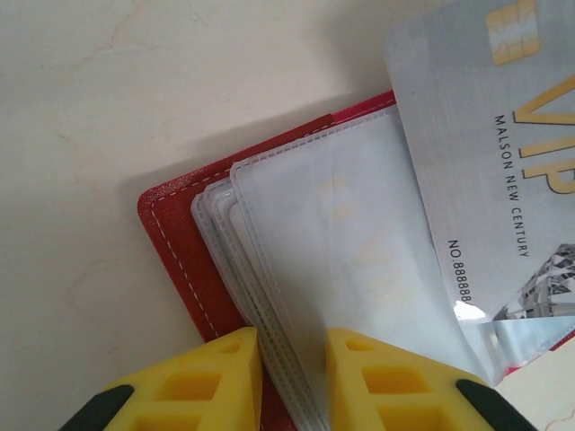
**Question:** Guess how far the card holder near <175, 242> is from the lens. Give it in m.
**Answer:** Somewhere near 0.089 m.

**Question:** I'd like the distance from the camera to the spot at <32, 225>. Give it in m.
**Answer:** The spot at <32, 225> sits about 0.085 m away.

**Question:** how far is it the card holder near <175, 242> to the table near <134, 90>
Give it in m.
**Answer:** Estimated: 0.041 m.

